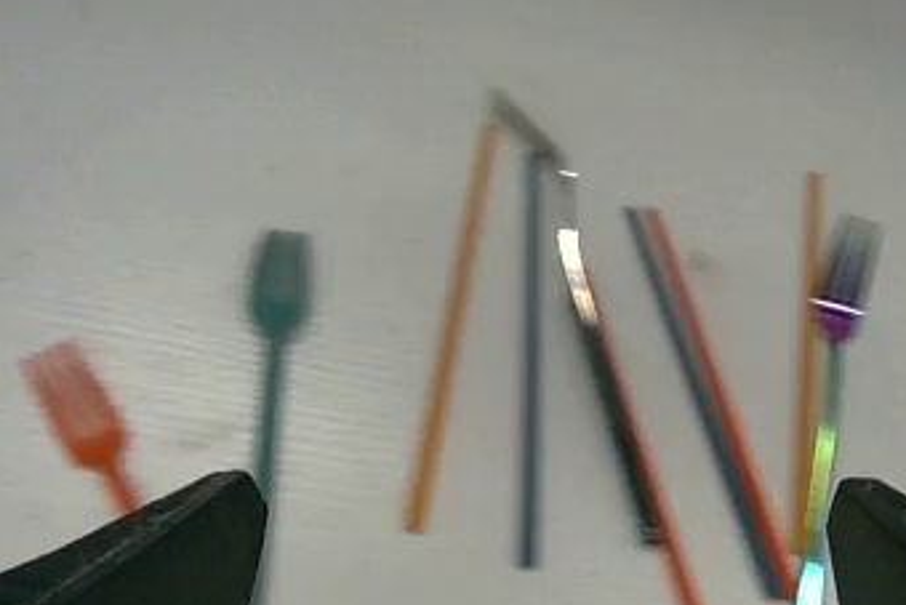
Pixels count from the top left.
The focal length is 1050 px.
to get centred horizontally in the frame, the orange fork at column 89, row 422 needs to go right.
Carrying the orange fork at column 89, row 422 to the orange chopstick at column 425, row 470 means a horizontal move to the right in the frame.
